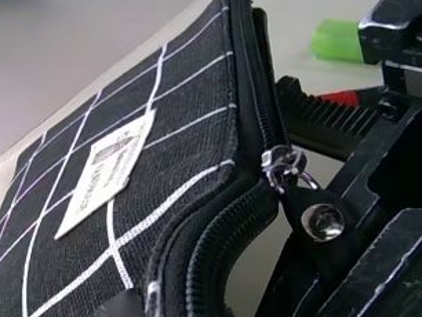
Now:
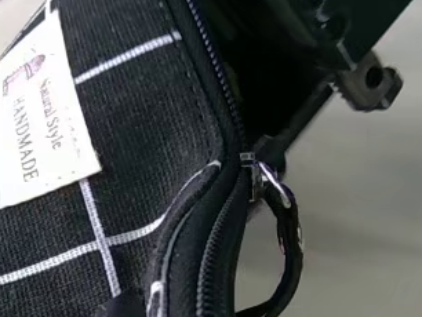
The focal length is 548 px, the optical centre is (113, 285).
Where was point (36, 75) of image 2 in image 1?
hidden
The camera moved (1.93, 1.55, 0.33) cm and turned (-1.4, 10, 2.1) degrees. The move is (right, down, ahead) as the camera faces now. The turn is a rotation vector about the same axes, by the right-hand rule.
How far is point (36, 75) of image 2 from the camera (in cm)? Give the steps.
Match in image 1: hidden, so can't triangulate
Depth ~ 13.4 cm
